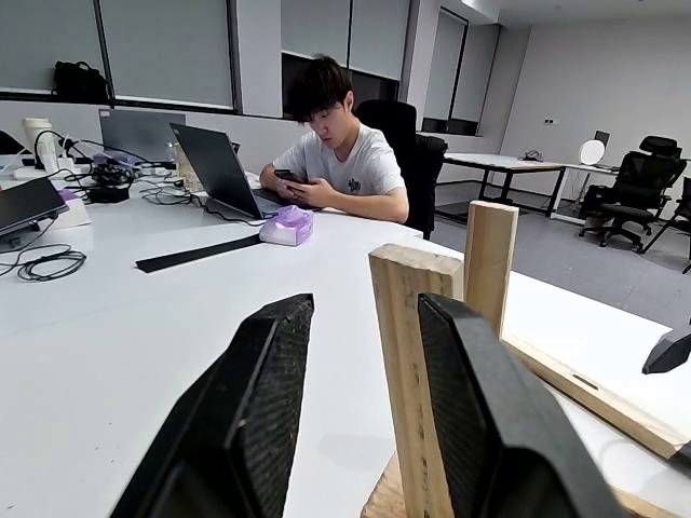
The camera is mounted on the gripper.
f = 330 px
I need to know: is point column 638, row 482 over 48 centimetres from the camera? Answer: No.
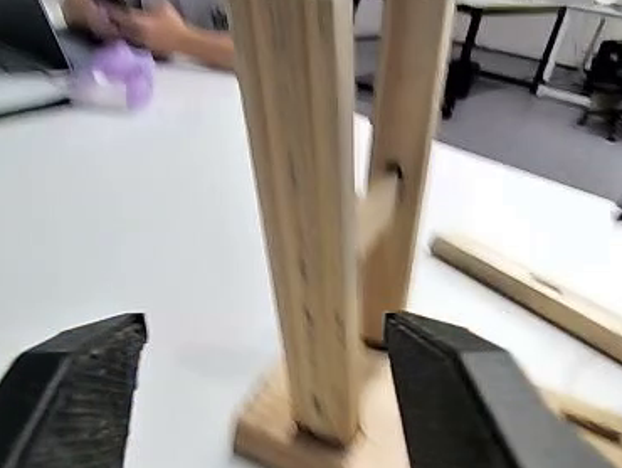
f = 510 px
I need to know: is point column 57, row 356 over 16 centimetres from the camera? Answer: No.
